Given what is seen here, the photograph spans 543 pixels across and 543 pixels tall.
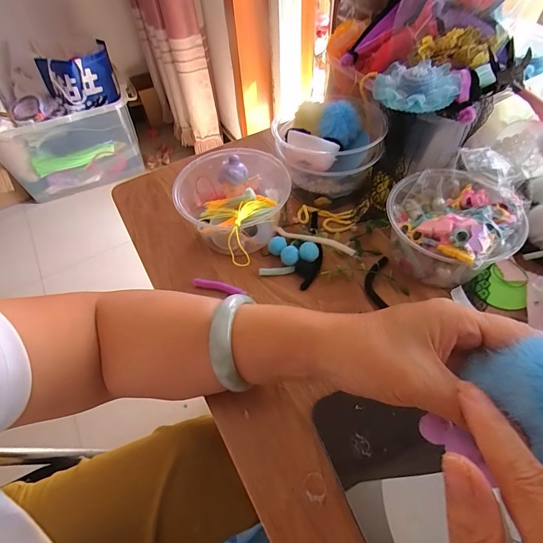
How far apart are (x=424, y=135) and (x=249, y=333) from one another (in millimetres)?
272

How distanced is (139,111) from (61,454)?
4.871ft

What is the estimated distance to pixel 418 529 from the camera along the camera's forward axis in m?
0.23

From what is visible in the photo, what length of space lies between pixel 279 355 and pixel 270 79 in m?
1.24

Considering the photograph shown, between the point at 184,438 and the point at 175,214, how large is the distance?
0.25 metres

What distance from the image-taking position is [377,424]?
0.856 feet

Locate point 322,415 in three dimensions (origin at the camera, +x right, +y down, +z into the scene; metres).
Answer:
(0.040, 0.112, 0.269)

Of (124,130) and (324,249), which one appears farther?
(124,130)

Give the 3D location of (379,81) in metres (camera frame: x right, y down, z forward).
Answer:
(0.106, -0.187, 0.340)

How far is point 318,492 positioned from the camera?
24.2 cm

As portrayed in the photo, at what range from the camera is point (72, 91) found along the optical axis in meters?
1.19

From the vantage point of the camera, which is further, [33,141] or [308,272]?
[33,141]

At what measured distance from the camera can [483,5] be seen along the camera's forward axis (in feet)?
1.06

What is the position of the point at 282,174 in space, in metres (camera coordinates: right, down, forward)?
(0.012, -0.102, 0.365)

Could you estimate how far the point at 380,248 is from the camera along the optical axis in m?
0.36

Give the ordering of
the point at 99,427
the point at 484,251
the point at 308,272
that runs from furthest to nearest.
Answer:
the point at 99,427, the point at 308,272, the point at 484,251

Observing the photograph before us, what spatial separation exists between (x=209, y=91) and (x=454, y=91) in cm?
113.3

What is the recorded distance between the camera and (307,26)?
3.545 ft

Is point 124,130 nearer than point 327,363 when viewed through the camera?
No

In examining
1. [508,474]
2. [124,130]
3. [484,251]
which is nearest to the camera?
[508,474]

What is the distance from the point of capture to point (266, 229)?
14.63 inches

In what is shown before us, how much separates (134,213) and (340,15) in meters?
0.33

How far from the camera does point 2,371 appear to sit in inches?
8.26
